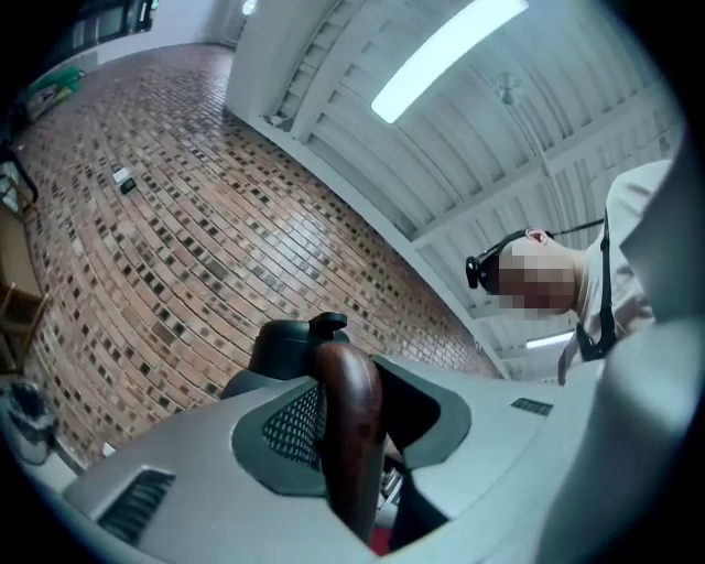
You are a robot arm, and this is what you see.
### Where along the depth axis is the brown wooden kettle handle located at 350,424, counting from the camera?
The brown wooden kettle handle located at 350,424 is at a depth of 0.07m.

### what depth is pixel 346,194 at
Pixel 346,194 has a depth from the camera of 1.32m.

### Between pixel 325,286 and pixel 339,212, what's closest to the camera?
Measured from the camera, the closer of pixel 325,286 and pixel 339,212 is pixel 325,286.

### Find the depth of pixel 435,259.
Pixel 435,259 has a depth from the camera of 1.85m.

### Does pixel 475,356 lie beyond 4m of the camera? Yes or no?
no

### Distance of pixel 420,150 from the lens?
From the viewpoint of this photo, pixel 420,150 is 1.15m away.

